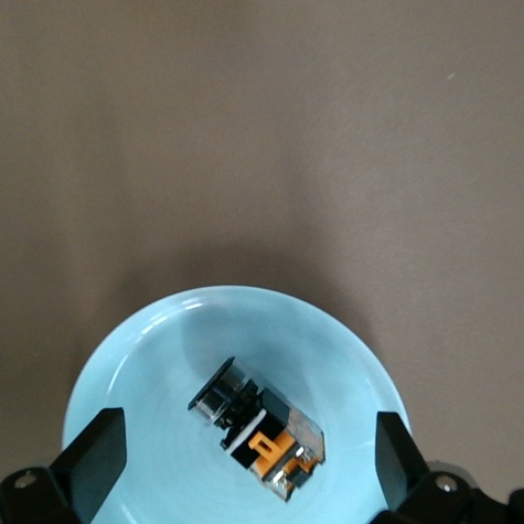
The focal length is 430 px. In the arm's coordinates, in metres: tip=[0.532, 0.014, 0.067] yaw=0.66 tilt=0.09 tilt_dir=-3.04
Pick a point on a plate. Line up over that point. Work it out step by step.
Plate: pixel (138, 376)
Where the gripper would land: (271, 367)
Offset right in the picture ≈ -0.074 m
Offset up in the picture ≈ -0.006 m
Picture right, in the arm's axes = (cos(yaw), sin(yaw)) = (cos(0.66), sin(0.66)) = (0.790, 0.613)
Picture up, in the arm's axes = (-sin(yaw), cos(yaw)) = (-0.613, 0.790)
Move = offset right × picture right + offset up × picture up = -0.074 × (0.790, 0.613) + (-0.006) × (-0.613, 0.790) = (-0.055, -0.050) m
Goal = tip + move = (0.532, 0.014) + (-0.055, -0.050) = (0.477, -0.036) m
Length of the move = √((-0.055)² + (-0.050)²) = 0.074 m
Lined up already (within 0.02 m)? 0.074 ≥ 0.02, so no
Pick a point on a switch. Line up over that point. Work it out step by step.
Switch: pixel (258, 430)
Where the gripper would land: (271, 367)
Offset right in the picture ≈ -0.003 m
Offset up in the picture ≈ -0.020 m
Picture right, in the arm's axes = (cos(yaw), sin(yaw)) = (cos(0.66), sin(0.66)) = (0.790, 0.613)
Picture up, in the arm's axes = (-sin(yaw), cos(yaw)) = (-0.613, 0.790)
Move = offset right × picture right + offset up × picture up = -0.003 × (0.790, 0.613) + (-0.020) × (-0.613, 0.790) = (0.010, -0.018) m
Goal = tip + move = (0.532, 0.014) + (0.010, -0.018) = (0.542, -0.004) m
Length of the move = √(0.010² + (-0.018)²) = 0.021 m
Lined up already (within 0.02 m)? 0.021 ≥ 0.02, so no
